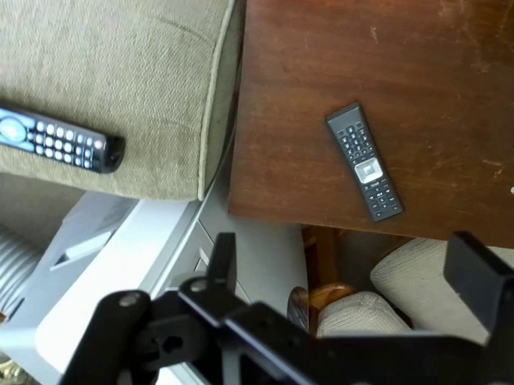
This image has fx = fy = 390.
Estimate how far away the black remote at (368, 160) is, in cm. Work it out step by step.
Actual span ≈ 4.3 cm
Endpoints: (351, 169), (379, 156)
Span in the image = √((379 − 351)² + (169 − 156)²) = 31 px
Depth = focal length × actual span ÷ span in the image = 390 × 4.3 ÷ 31 = 54.1 cm
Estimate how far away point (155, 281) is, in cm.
47.1
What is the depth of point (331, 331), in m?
1.00
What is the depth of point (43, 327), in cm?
45.0
